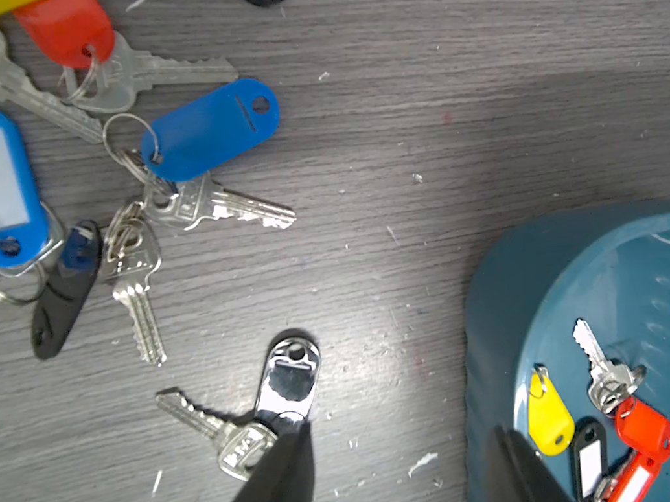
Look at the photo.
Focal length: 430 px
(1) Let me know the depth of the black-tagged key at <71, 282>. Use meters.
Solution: 0.140 meters.
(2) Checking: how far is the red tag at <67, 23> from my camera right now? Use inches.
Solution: 5.4 inches.
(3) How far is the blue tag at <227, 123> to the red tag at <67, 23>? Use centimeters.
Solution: 5.4 centimeters.
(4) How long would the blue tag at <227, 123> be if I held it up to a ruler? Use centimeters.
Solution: 5.0 centimeters.
